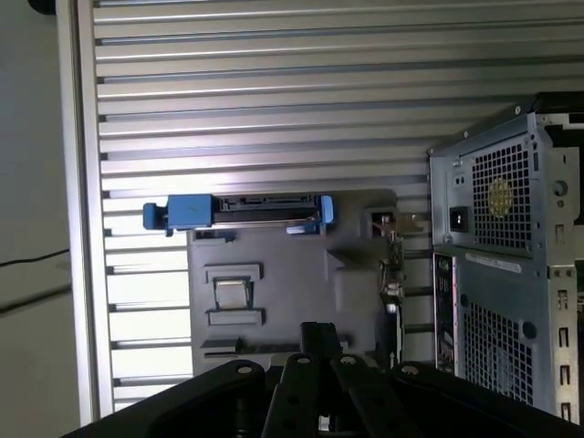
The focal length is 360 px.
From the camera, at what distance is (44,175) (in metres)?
1.169

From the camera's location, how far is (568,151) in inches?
8.17

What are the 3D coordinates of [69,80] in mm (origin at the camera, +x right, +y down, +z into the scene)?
(-231, -148, 370)

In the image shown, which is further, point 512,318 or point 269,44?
point 269,44

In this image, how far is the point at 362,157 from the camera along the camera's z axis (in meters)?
0.376

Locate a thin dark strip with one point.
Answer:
(268,349)

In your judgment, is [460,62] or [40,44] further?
[40,44]

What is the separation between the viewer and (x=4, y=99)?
3.842 feet

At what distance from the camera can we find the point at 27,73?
1.171 m

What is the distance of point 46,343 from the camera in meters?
1.179

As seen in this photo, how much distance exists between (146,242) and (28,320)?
44.07 inches

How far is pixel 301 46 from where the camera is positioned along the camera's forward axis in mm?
374

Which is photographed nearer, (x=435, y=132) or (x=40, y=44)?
(x=435, y=132)

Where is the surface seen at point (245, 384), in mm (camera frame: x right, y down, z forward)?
(-13, 46, 101)

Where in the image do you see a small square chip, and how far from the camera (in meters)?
(233,292), 0.360 meters

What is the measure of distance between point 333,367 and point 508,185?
0.732ft

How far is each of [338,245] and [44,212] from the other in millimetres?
1177

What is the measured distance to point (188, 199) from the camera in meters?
0.217

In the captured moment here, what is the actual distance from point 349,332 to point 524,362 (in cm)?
16.7
